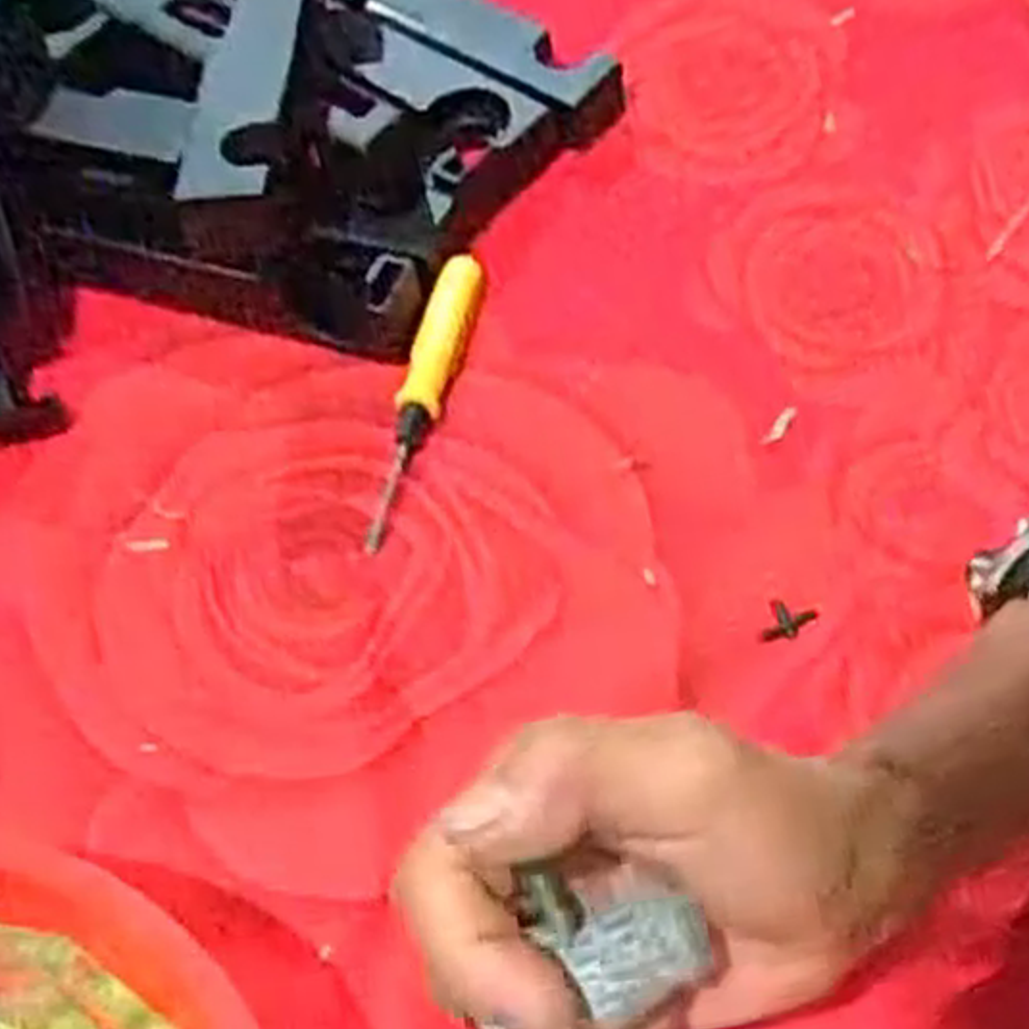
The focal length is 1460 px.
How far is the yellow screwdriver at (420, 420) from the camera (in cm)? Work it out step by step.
Opposite edges: (471, 253), (369, 556)
Actual size across the view: about 11.0 cm
Size in pixels = sqrt((471 - 369)^2 + (556 - 253)^2) = 320 px
Distance = focal length * actual size / size in pixels = 1460 * 11.0 / 320 = 50.2 cm
